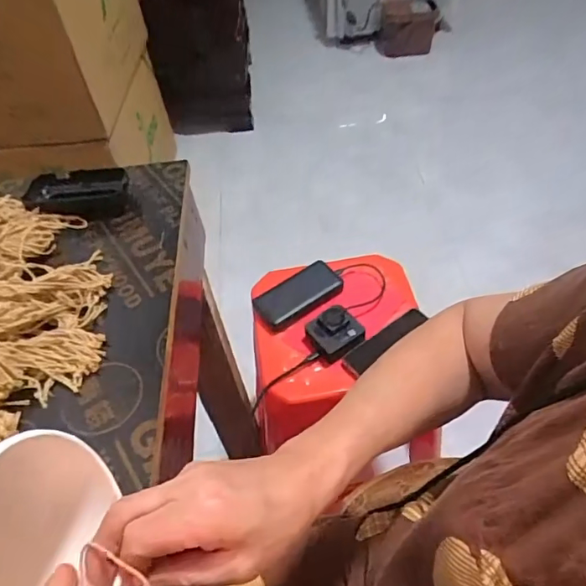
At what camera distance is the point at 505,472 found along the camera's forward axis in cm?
28.6

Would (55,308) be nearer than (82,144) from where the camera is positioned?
Yes

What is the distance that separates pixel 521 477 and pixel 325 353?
0.523 m

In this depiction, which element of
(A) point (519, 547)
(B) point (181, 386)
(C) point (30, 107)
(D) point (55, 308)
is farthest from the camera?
(C) point (30, 107)

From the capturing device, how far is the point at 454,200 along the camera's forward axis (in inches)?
74.58

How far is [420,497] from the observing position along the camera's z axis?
0.464 meters

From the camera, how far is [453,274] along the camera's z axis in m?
1.933

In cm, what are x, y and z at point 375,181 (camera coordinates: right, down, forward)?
(31.1, -41.8, 184.1)

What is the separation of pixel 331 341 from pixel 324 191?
1.134 meters

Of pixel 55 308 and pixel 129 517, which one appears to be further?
pixel 55 308

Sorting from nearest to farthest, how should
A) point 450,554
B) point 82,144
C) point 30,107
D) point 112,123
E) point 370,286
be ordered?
point 450,554
point 370,286
point 30,107
point 82,144
point 112,123

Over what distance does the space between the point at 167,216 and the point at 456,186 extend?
1.607 metres

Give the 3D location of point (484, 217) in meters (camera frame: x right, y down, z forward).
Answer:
(0.747, -0.294, 1.908)

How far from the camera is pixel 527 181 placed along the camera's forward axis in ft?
6.444

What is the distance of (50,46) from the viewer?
3.239ft

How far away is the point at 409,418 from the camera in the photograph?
367 mm

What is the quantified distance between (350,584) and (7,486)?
0.316 m

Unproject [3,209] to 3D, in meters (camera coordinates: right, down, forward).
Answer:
(-0.287, -0.083, 0.491)

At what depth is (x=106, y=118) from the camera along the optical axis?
1.645 meters

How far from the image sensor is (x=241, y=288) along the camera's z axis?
1.866 metres

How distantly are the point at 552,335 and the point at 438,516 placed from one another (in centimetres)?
14.0

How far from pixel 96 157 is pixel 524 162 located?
1600 mm

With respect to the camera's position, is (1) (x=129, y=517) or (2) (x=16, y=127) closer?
(1) (x=129, y=517)
